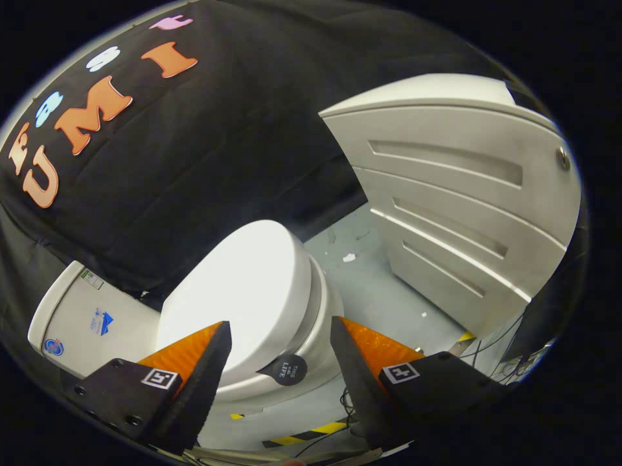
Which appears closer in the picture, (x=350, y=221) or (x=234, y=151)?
(x=234, y=151)

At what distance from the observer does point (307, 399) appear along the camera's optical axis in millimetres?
442

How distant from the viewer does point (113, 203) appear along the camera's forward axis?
64.7 centimetres

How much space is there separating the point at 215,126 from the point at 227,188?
0.332 metres

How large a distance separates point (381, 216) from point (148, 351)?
0.617m

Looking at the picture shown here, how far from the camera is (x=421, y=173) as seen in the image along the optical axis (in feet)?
0.809

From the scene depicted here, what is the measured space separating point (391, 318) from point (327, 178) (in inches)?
31.75

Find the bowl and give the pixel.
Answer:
(320, 323)

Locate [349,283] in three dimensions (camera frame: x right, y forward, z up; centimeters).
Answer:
(15.0, 77.7, -21.5)

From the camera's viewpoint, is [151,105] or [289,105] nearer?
[151,105]

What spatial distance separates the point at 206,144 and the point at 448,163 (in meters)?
0.860

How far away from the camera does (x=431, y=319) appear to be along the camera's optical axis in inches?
20.42

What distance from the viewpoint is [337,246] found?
3.108 feet

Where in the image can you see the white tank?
(82,320)

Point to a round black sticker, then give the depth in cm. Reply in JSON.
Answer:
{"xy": [288, 370], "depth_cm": 17.8}

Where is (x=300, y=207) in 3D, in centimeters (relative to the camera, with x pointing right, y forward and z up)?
(-5.1, 111.4, 15.5)

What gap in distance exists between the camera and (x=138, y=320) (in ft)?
1.083

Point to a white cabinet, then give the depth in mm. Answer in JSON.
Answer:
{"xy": [455, 200], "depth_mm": 222}

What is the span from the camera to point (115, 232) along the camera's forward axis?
0.716 metres

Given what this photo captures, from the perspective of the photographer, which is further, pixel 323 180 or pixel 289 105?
pixel 323 180

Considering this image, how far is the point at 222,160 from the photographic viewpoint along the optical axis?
2.628 ft
